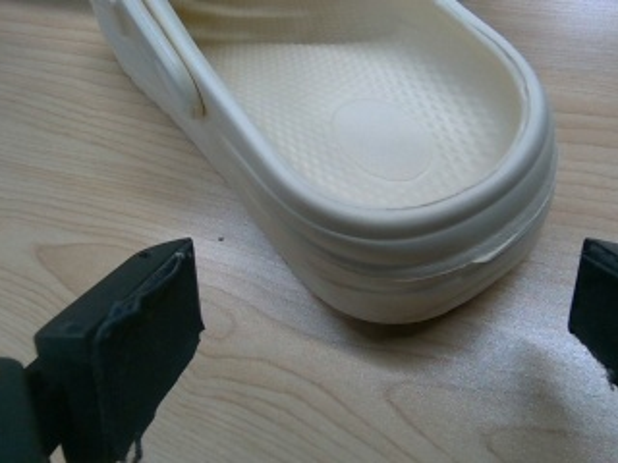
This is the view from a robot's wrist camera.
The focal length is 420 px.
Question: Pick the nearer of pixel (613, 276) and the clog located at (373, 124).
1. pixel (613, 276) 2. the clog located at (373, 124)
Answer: 1. pixel (613, 276)

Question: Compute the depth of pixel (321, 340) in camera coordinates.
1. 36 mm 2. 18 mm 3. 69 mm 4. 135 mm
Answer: 4. 135 mm

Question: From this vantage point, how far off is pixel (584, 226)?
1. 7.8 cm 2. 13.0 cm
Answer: 2. 13.0 cm

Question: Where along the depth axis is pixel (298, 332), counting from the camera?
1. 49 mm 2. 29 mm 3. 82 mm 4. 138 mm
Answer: 4. 138 mm

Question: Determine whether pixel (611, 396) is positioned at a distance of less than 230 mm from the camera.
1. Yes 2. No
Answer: 1. Yes

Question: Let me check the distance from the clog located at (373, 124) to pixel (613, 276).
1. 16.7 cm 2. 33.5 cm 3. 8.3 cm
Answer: 3. 8.3 cm

